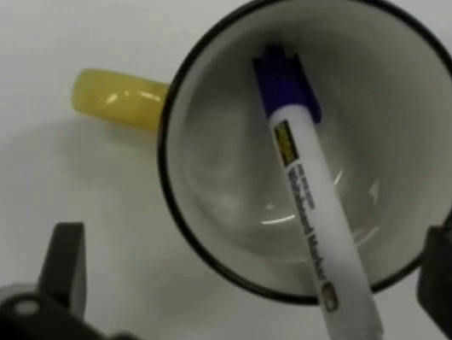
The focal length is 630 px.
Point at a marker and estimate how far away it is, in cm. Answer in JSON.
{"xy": [314, 196], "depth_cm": 19.7}
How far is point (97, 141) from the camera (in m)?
0.271
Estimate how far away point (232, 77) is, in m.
0.259
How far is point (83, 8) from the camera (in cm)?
26.7
